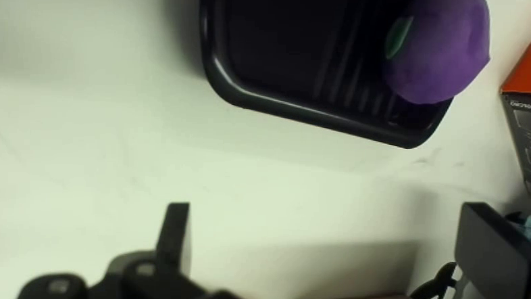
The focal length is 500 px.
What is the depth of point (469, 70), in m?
0.33
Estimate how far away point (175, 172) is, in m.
0.28
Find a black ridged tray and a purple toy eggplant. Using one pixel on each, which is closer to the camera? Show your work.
Black ridged tray: pixel (279, 95), depth: about 28.1 cm
Purple toy eggplant: pixel (436, 43), depth: about 32.2 cm
Depths: 28.1 < 32.2
Answer: black ridged tray
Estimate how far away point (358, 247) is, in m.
0.42
